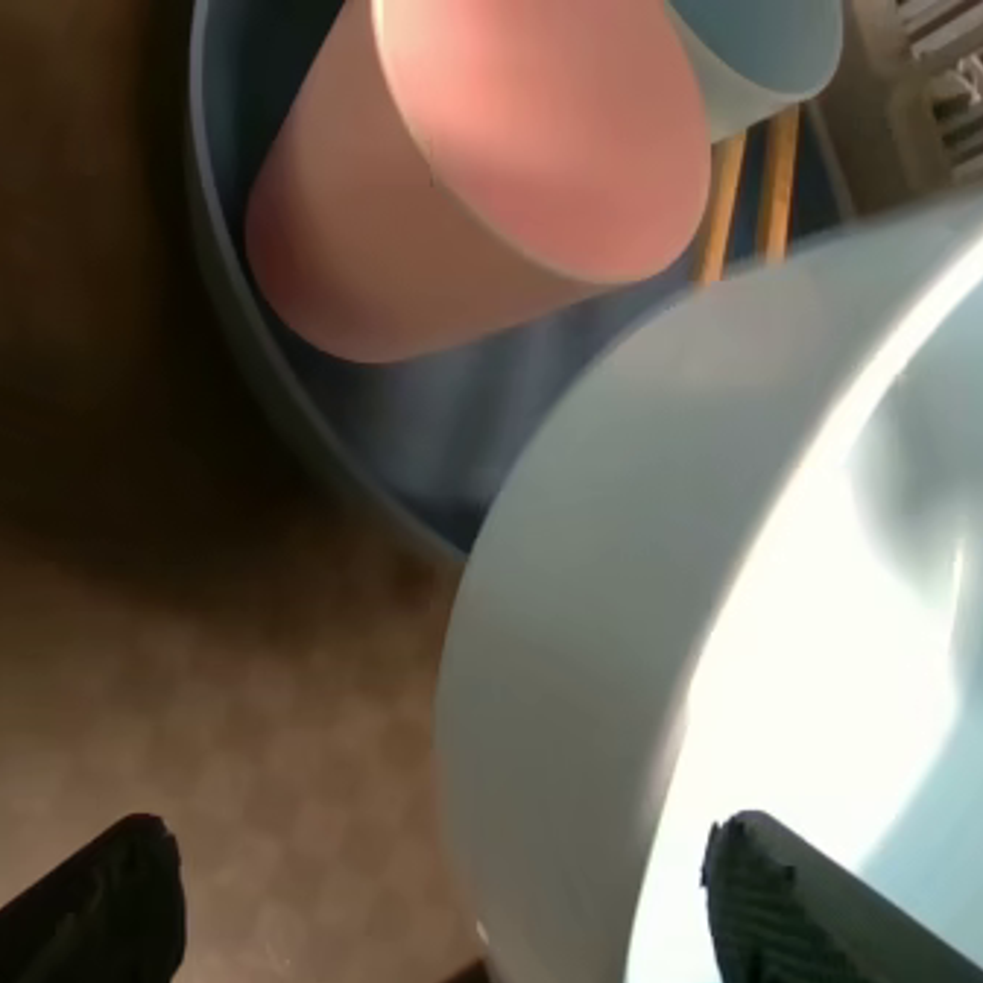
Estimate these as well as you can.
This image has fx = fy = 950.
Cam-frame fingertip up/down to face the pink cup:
up
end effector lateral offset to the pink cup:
right by 0.8 centimetres
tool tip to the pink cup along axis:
9.2 centimetres
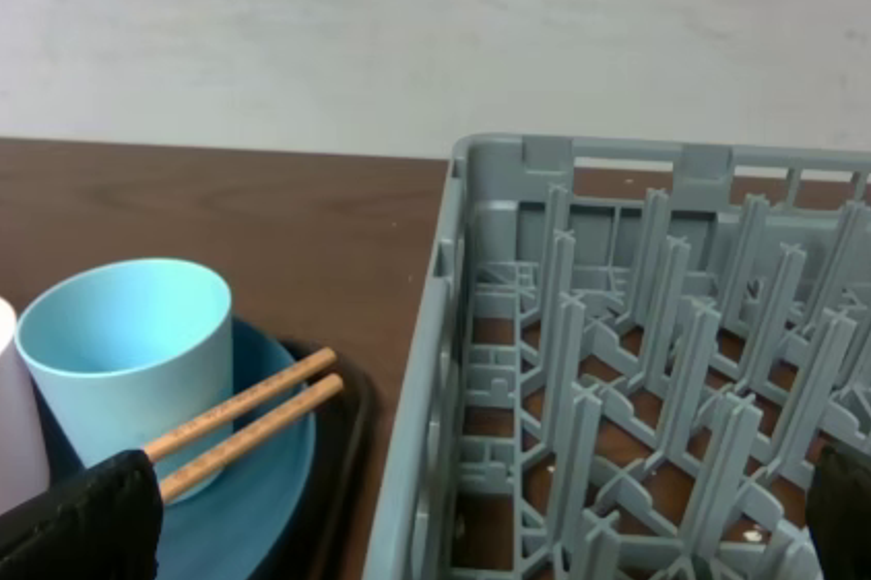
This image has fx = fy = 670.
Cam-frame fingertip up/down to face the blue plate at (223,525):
down
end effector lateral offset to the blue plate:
left by 10.1 centimetres
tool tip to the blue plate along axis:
13.0 centimetres
